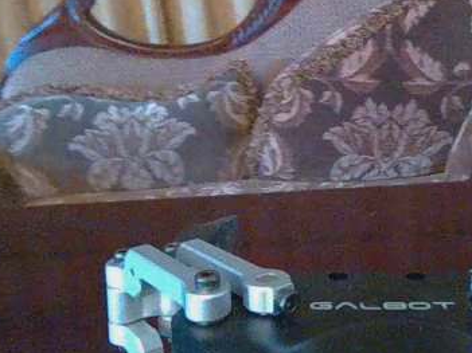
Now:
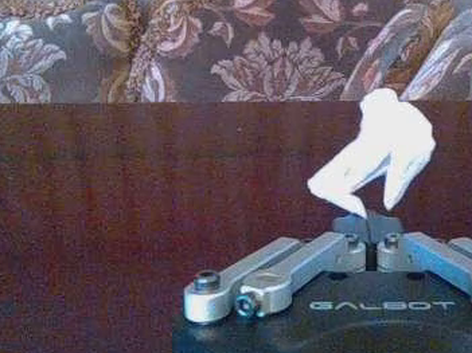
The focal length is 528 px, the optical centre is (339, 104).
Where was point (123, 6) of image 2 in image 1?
[241, 82]
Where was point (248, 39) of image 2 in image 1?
[355, 106]
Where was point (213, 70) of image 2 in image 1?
[324, 137]
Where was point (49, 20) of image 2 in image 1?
[180, 101]
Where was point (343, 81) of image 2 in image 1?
[450, 140]
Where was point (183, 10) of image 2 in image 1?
[295, 82]
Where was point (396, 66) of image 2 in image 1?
out of view
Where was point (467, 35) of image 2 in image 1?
out of view
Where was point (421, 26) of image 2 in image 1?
out of view
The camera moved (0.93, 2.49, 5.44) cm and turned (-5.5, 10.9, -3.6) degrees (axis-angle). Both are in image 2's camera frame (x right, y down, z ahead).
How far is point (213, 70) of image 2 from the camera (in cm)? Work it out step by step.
Same point in image 1: (324, 137)
Lens distortion: small
Corrected for the turn = (324, 137) rotated by (5.5, -10.9, 3.6) degrees = (221, 82)
Shift in y = 82 - 70 = 12 px
Pixels from centre = 82 - 104 = -22 px
Depth = (focal length * move down - pixels from centre * move ahead) / shift = (528 * 2.49 - (-22) * 5.44) / 12 = (1314.72 - (-119.68)) / 12 = 1434.4 / 12 = 119.5 cm
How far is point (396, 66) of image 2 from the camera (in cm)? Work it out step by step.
Same point in image 1: out of view, so can't triangulate
Depth by eye: about 93.8 cm
